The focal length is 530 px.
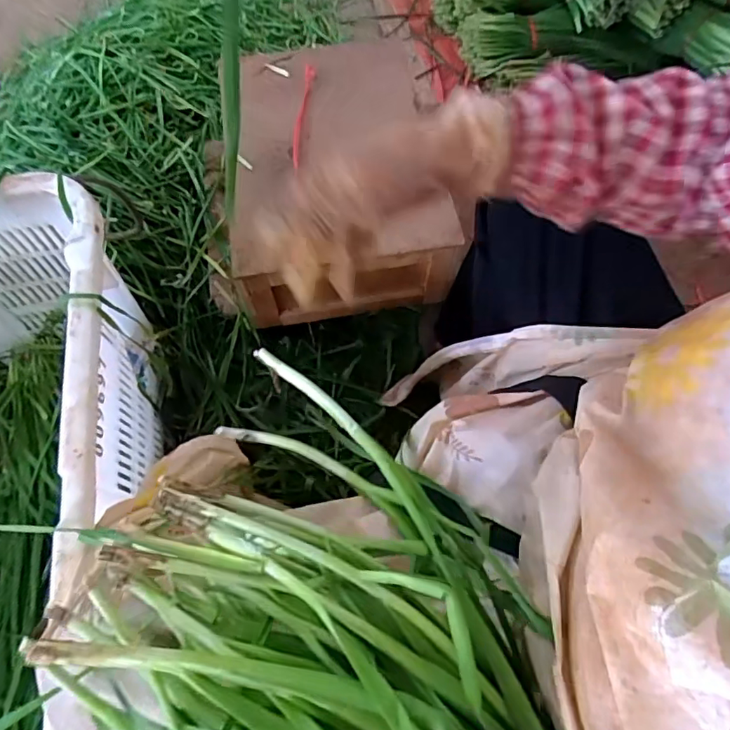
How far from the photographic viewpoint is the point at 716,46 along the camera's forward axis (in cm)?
87.4

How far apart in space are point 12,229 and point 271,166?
0.29 metres

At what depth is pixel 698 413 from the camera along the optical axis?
22.0 centimetres

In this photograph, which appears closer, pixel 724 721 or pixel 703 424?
pixel 724 721

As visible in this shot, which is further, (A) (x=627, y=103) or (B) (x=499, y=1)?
(B) (x=499, y=1)

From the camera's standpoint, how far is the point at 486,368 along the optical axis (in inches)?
21.40

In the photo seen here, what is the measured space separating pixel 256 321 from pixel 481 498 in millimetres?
407

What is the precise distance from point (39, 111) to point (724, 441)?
3.299ft

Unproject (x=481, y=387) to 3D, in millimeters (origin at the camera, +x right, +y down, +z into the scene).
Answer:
(123, 22, 565)

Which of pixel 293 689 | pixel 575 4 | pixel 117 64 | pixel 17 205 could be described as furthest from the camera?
pixel 575 4

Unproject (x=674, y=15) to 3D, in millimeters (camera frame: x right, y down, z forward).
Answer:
(550, -624, 902)

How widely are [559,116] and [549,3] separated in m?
0.93

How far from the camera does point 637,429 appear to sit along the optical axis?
25.5 centimetres

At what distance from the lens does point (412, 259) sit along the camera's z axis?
0.59 metres

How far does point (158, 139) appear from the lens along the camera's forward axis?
78.2 cm

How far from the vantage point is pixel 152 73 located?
2.597 ft

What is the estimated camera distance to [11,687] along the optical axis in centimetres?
54.6

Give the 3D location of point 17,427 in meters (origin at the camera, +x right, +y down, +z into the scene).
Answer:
(-0.431, 0.076, 0.649)

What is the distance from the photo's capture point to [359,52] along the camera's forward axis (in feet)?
2.32

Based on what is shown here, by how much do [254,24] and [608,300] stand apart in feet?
2.83

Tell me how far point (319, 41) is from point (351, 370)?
0.77 m

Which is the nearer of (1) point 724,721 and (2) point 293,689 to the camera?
(1) point 724,721

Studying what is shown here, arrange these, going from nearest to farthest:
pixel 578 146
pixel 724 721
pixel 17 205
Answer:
pixel 724 721
pixel 578 146
pixel 17 205
